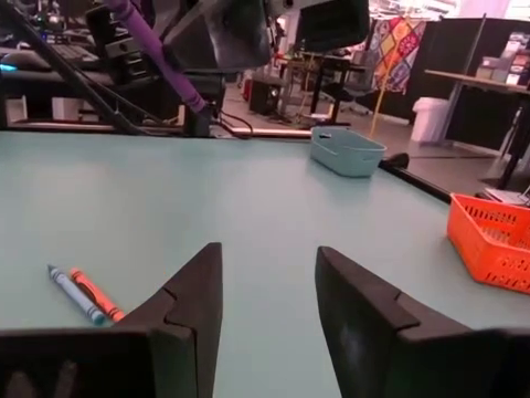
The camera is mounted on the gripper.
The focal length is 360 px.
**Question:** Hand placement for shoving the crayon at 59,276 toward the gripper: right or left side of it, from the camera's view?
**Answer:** Left

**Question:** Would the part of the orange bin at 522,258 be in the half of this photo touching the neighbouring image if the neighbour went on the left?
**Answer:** No

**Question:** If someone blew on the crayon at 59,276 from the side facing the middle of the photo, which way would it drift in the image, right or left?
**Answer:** Left

